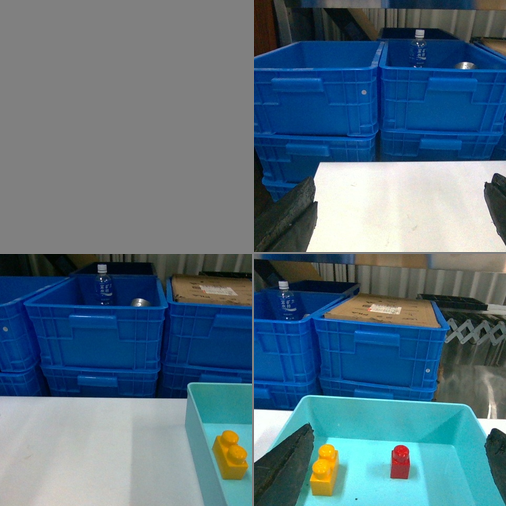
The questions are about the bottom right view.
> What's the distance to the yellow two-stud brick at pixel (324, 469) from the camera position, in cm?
30.7
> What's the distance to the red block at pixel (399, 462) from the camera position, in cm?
34.9
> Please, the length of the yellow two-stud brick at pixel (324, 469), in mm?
77
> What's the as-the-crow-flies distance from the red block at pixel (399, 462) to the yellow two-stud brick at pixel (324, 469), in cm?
12.1
